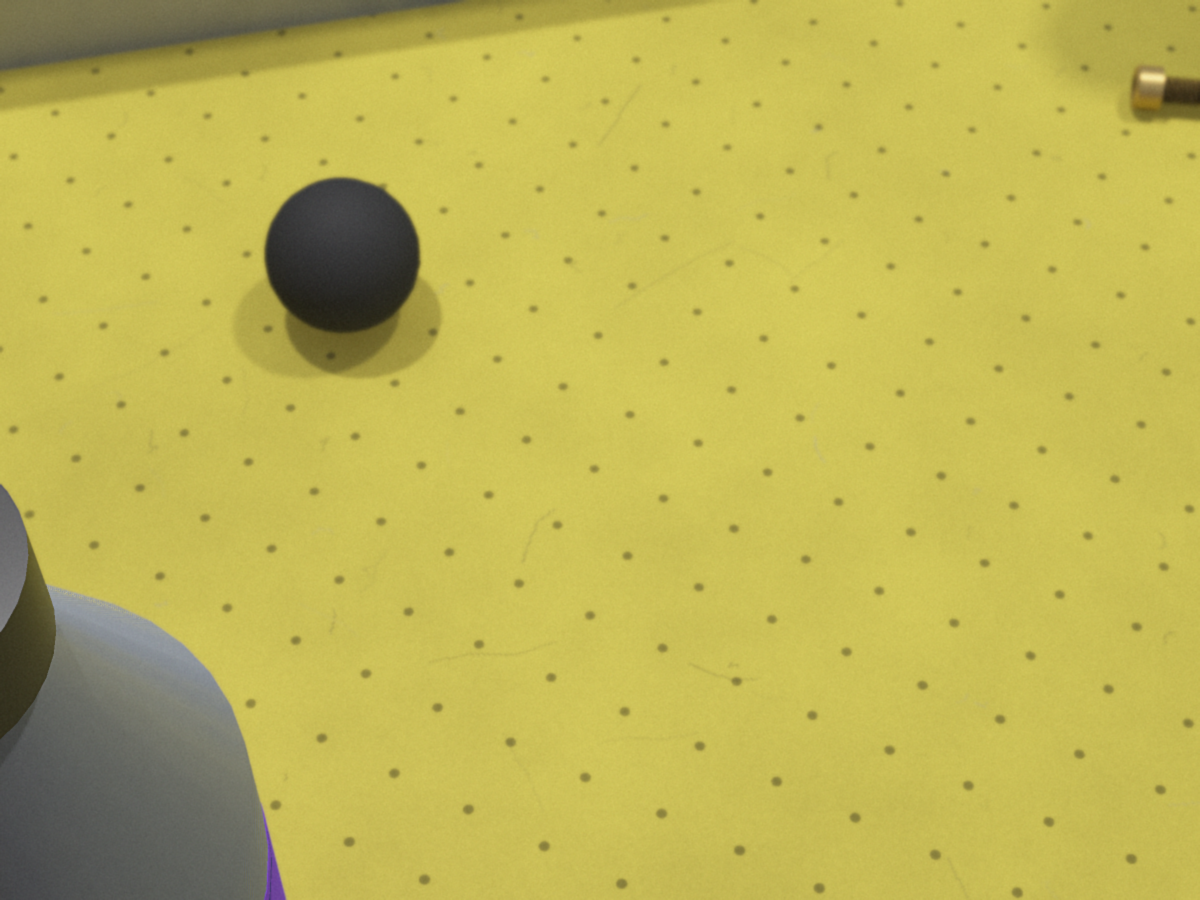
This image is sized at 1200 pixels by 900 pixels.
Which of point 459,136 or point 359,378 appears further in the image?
point 459,136

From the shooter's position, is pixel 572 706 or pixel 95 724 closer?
pixel 95 724

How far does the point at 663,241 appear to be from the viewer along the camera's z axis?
431 millimetres

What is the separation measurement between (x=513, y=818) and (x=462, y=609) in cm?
4.1

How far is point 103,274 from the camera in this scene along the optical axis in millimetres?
425

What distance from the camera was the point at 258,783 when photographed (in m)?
0.36

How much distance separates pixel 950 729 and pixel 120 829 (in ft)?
0.60

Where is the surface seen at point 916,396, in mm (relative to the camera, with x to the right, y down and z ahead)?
(59, -10, 408)

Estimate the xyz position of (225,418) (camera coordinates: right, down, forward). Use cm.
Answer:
(-6.9, -0.6, 40.4)

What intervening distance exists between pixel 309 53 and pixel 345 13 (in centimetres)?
1.3

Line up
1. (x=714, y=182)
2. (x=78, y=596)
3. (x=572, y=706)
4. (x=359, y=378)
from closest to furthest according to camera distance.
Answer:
(x=78, y=596) → (x=572, y=706) → (x=359, y=378) → (x=714, y=182)

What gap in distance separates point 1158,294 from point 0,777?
27.8cm

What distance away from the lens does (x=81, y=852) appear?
21.5 centimetres

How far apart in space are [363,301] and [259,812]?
6.63 inches

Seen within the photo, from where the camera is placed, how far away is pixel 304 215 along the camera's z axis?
39.7cm

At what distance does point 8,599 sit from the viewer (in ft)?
0.64

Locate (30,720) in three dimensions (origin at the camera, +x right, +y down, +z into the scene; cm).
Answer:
(-5.4, 2.6, 20.9)

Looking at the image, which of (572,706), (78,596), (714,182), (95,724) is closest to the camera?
(95,724)

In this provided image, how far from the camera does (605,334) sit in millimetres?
417

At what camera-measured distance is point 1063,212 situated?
1.430 ft

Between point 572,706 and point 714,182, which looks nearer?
point 572,706

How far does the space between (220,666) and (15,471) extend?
5.8cm

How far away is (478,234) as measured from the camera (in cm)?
43.2
